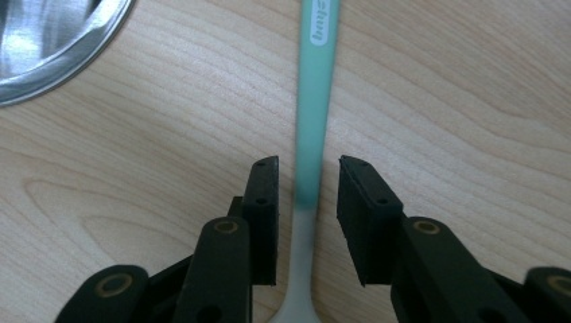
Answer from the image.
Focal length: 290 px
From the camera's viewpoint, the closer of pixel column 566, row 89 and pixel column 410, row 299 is pixel column 410, row 299.
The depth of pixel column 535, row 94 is 0.12 m.
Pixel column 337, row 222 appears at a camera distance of 0.12 m.
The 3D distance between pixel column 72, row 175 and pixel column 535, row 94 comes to 0.20 m.
